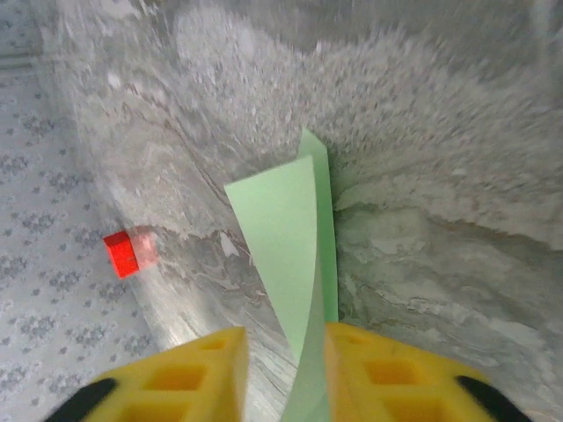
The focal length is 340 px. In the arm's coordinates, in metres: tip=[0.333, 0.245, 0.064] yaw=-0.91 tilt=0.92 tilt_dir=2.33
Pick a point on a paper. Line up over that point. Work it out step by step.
Paper: at (286, 229)
Spot straight below the gripper: (395, 269)
Gap right in the picture: about -0.055 m
Gap up in the picture: about -0.008 m, ignoring height (the point only appears above the landing spot because of the viewpoint)
Picture right, in the arm's axes = (cos(yaw), sin(yaw)) = (cos(-0.91), sin(-0.91)) = (0.614, -0.790)
Picture up, in the arm's axes = (-sin(yaw), cos(yaw)) = (0.790, 0.614)
Move = gap right * picture right + gap up * picture up = -0.055 * (0.614, -0.790) + (-0.008) * (0.790, 0.614) = (-0.040, 0.039) m
Goal = tip + move = (0.333, 0.245) + (-0.040, 0.039) = (0.293, 0.284) m
Length of the move = sqrt((-0.040)^2 + 0.039^2) = 0.056 m
Already lined up (within 0.02 m)? 0.056 >= 0.02, so no
